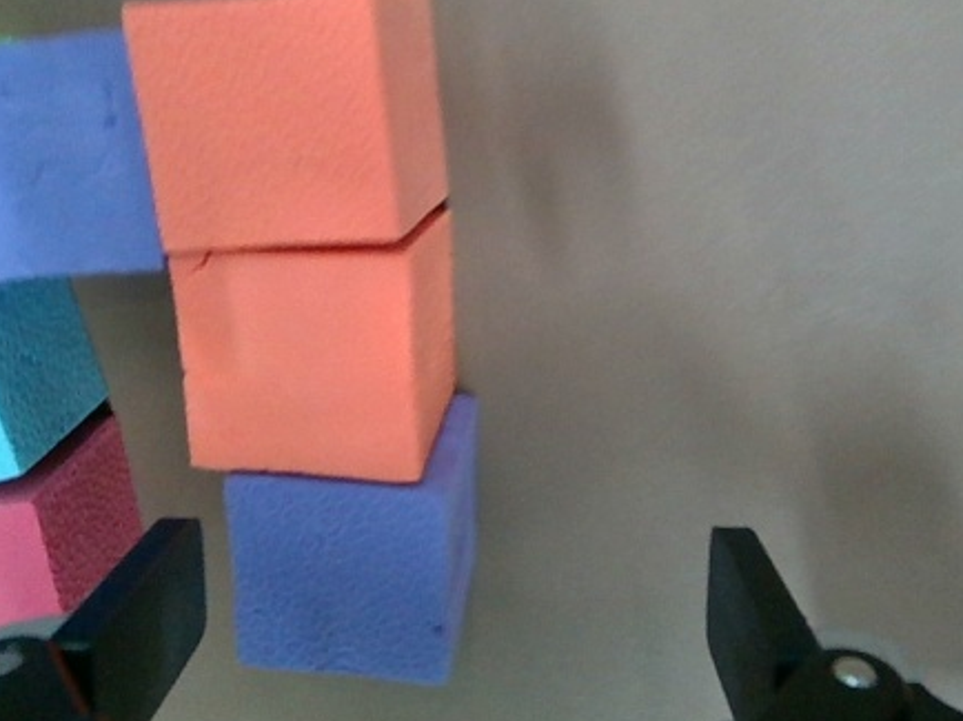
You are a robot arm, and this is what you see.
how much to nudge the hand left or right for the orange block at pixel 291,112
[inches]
1.6 inches to the left, roughly.
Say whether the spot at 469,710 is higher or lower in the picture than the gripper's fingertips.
In the picture, the spot at 469,710 appears lower than the gripper's fingertips.
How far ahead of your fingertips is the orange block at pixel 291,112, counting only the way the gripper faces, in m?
Estimated 0.042 meters.
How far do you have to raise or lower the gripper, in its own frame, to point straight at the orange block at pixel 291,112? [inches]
Move 3.5 inches up.
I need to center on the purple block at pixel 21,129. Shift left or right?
The purple block at pixel 21,129? left.
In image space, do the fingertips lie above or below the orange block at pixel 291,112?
In the photo, the fingertips are below the orange block at pixel 291,112.
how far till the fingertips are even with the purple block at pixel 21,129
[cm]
Close to 5.1 centimeters.
